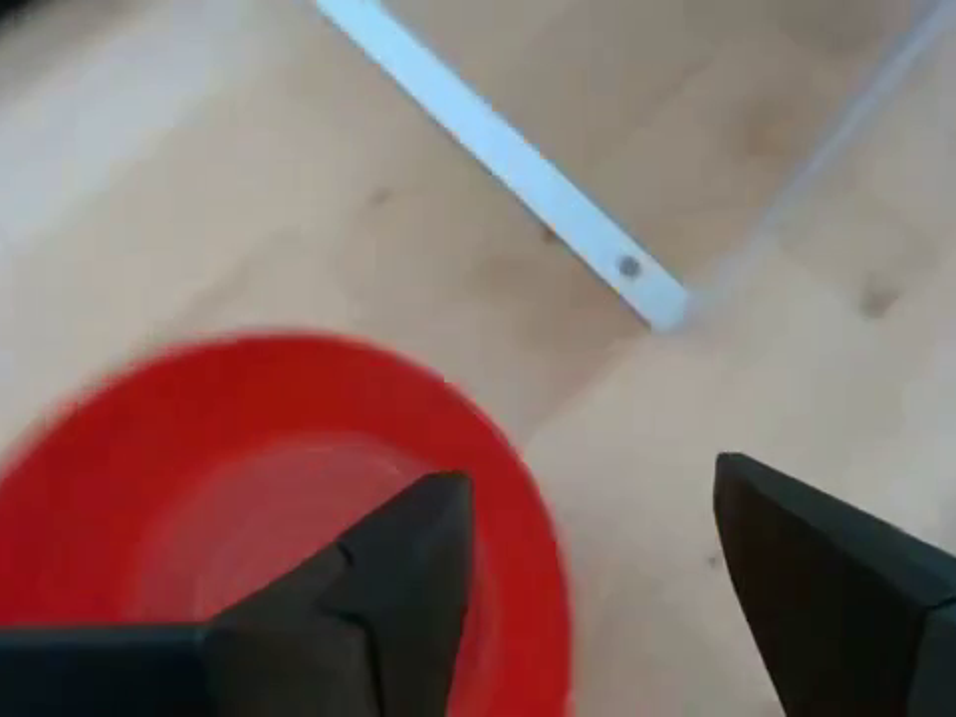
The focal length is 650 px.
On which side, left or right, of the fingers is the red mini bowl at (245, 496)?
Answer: Left.
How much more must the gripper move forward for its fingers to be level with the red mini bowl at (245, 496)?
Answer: 37 millimeters.
